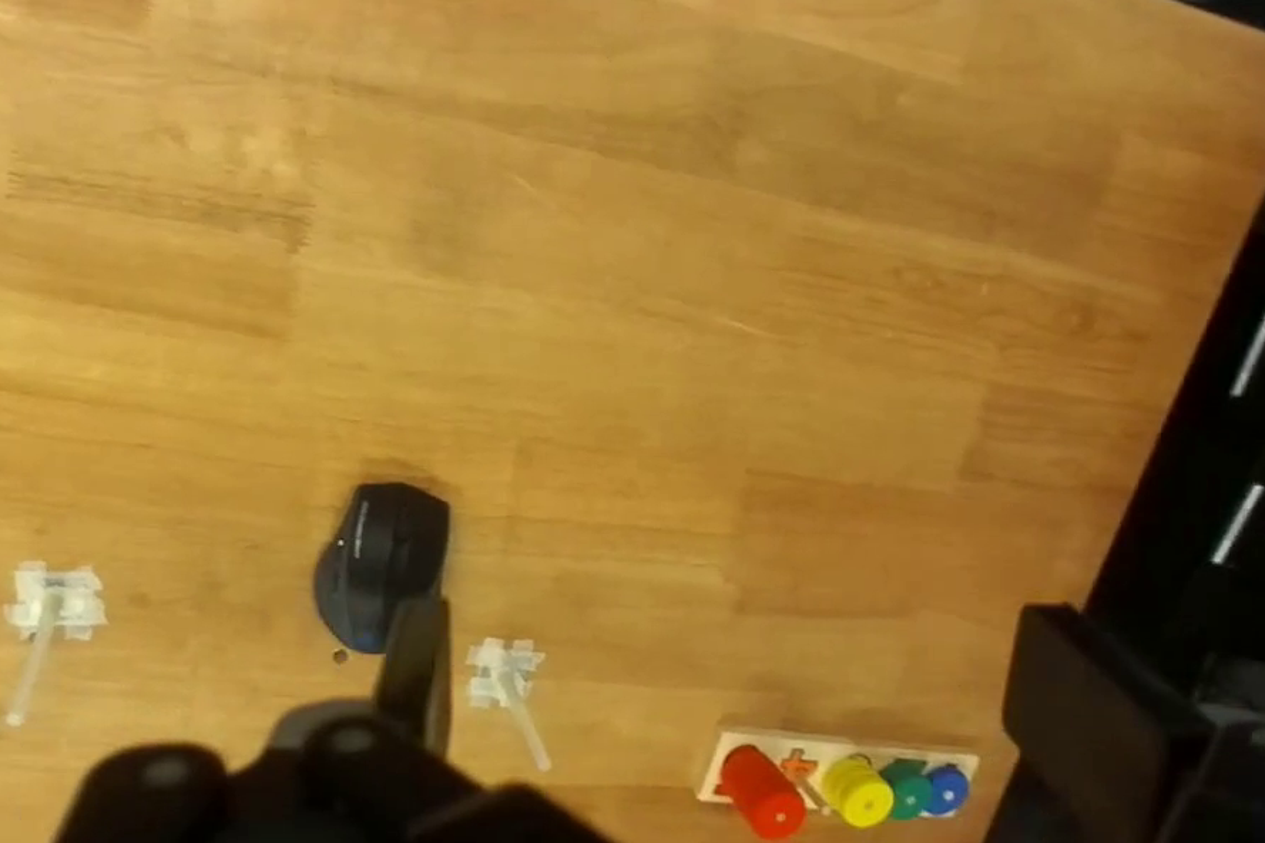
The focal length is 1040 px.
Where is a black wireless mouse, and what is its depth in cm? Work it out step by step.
Location: (386, 550)
Edge pixels: (342, 641), (422, 490)
Apparent span = √((422 − 342)² + (641 − 490)²) = 171 px
Actual span ≈ 9.8 cm
Depth = focal length × actual span / apparent span = 1040 × 9.8 / 171 = 59.6 cm
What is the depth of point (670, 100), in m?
0.536
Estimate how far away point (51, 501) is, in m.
0.532
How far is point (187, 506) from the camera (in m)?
0.550
